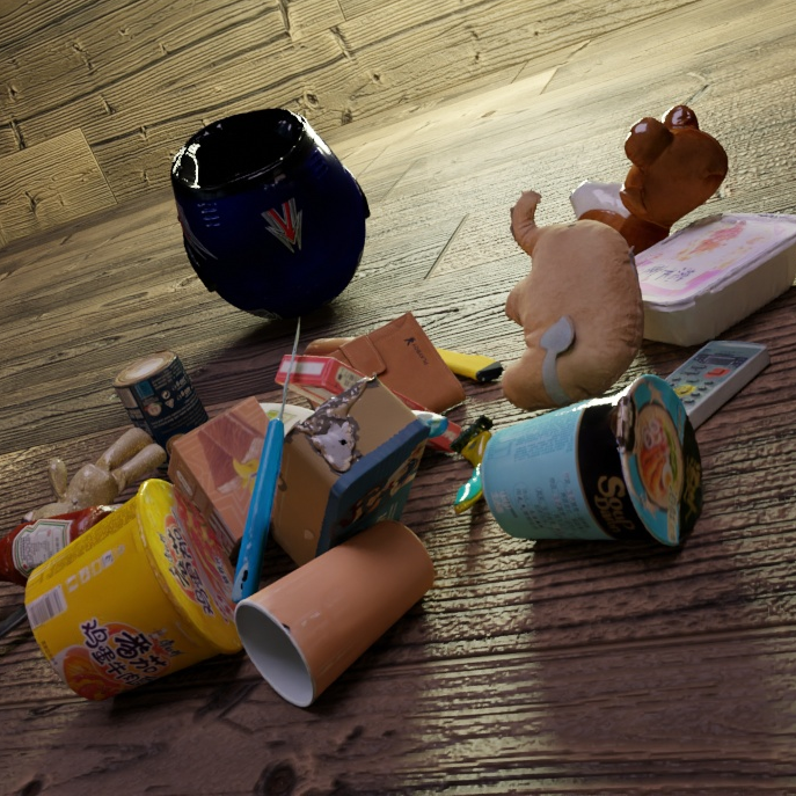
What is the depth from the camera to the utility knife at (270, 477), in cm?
82.0
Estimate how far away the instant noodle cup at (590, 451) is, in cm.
71.3
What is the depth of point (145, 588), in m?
0.71
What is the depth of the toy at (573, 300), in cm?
92.8
